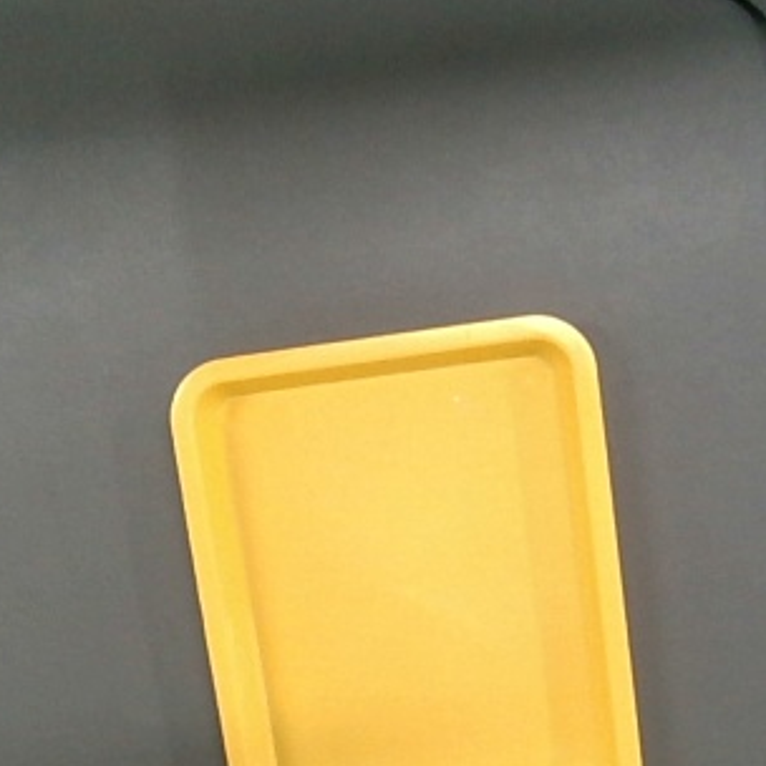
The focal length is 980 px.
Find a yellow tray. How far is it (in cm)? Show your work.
Location: (396, 497)
Edges: (204, 619), (619, 568)
Span in pixels = sqrt((619 - 204)**2 + (619 - 568)**2) = 418 px
Real span ~ 26.6 cm
Distance = focal length * real span / span in pixels = 980 * 26.6 / 418 = 62.4 cm
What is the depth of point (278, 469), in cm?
63.8
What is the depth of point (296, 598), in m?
0.647
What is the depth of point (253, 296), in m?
0.627
